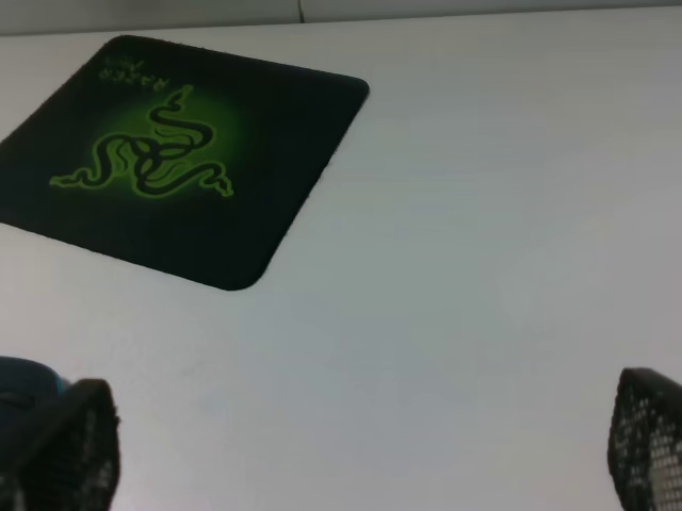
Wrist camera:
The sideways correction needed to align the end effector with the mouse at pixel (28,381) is 19 cm to the left.
